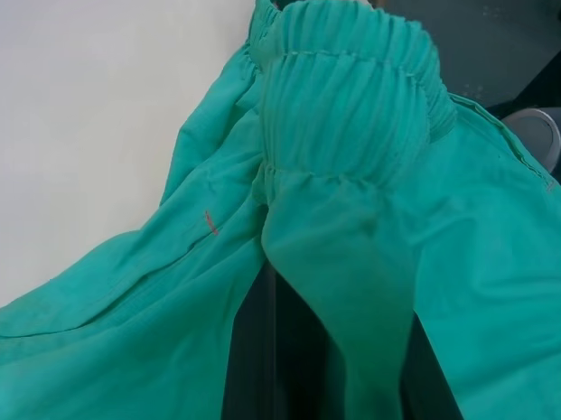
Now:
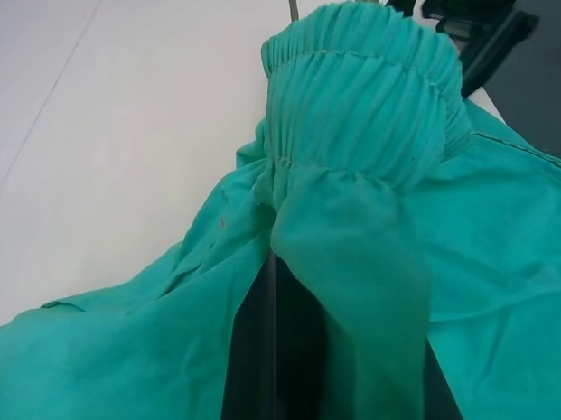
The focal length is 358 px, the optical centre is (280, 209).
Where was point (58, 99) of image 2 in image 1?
out of view
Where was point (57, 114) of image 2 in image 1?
out of view
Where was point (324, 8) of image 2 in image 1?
moved
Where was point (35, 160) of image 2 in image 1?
out of view
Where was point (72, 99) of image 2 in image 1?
out of view
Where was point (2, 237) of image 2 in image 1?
out of view
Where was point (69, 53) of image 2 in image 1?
out of view
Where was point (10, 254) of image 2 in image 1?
out of view
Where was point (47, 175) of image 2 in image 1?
out of view
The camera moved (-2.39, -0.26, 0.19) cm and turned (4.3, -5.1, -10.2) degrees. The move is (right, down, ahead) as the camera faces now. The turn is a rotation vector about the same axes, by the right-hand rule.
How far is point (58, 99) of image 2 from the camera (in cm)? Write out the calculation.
Match in image 1: out of view, so can't triangulate
Depth by eye ≈ 32.4 cm
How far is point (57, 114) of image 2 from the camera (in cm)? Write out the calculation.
Match in image 1: out of view, so can't triangulate
Depth by eye ≈ 31.0 cm
